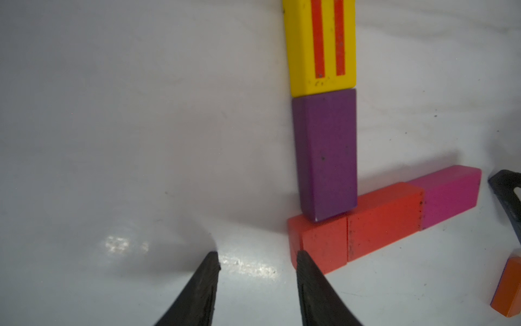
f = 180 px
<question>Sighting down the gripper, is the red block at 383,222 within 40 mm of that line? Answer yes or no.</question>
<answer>no</answer>
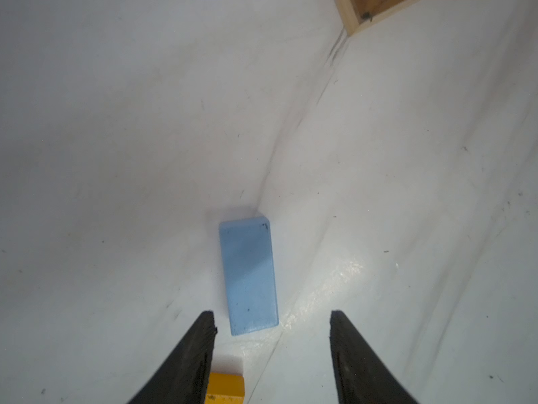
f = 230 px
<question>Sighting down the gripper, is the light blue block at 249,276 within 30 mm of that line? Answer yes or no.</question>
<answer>yes</answer>
